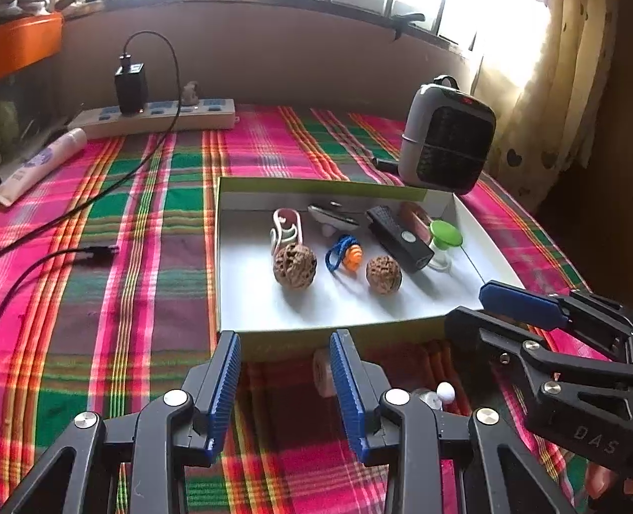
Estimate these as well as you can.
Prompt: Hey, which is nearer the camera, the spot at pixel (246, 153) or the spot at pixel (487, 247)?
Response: spot at pixel (487, 247)

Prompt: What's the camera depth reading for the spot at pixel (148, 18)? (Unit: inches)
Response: 13.9

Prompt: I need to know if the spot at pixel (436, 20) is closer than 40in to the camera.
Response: Yes.

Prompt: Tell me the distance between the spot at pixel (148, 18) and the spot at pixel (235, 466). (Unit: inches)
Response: 24.5

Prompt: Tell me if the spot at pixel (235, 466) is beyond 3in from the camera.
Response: Yes.

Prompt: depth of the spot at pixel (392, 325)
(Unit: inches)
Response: 6.6

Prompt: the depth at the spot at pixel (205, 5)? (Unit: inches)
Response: 14.9

